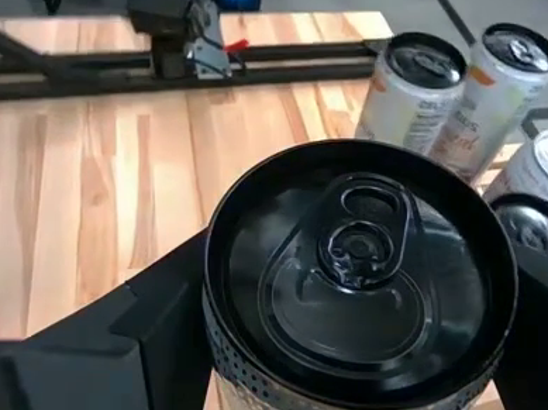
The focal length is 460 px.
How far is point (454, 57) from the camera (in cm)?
29.6
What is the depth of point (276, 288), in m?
0.081
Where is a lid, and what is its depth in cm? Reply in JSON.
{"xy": [361, 269], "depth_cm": 8.1}
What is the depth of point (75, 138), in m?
0.607
